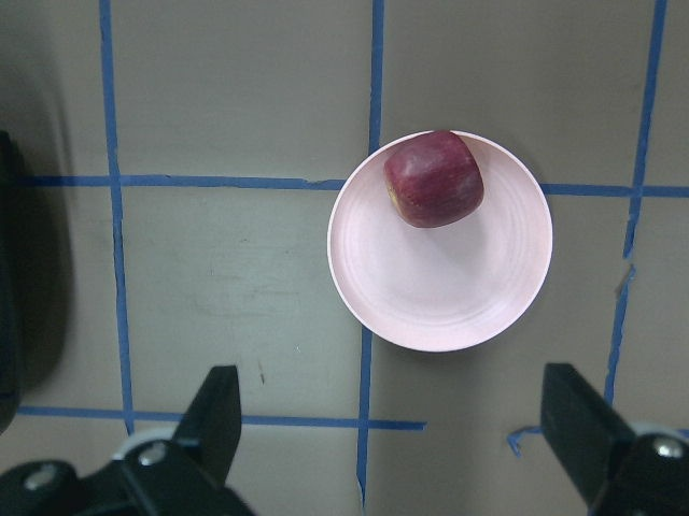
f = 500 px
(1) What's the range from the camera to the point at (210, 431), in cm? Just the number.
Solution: 11.6
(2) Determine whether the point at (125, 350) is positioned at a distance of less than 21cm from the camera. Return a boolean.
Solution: false
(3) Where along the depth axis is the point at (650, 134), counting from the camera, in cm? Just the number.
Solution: 44.7
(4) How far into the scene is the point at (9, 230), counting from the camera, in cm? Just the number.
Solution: 47.7
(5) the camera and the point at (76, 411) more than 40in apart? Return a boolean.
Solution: false
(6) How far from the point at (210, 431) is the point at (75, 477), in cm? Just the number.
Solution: 2.8
